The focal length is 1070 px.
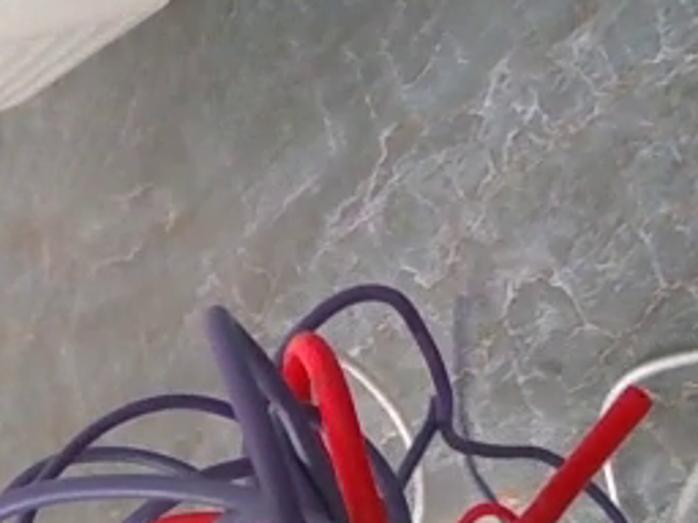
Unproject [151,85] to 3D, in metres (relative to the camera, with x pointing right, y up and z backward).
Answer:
(-0.073, 0.066, -0.399)

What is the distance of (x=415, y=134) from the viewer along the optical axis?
0.264 meters

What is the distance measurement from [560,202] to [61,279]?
337 mm

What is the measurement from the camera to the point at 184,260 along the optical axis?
1.280 ft

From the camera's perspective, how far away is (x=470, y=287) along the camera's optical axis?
9.93 inches

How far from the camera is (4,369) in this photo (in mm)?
614

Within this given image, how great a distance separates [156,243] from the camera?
16.07 inches

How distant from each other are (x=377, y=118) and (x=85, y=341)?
25.8 cm

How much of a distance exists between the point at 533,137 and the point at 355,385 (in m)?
0.101

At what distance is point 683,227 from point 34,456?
0.456m

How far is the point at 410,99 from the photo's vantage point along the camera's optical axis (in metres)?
0.265

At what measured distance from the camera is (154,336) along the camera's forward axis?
1.377 feet

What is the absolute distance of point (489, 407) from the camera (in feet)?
0.823

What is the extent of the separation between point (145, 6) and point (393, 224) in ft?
0.442

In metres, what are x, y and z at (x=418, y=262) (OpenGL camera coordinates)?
(0.018, 0.000, -0.268)

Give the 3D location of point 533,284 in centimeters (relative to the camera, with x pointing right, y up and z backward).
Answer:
(4.1, -0.5, -23.3)

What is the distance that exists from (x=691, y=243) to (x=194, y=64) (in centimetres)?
21.6

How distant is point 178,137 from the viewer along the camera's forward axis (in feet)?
1.254
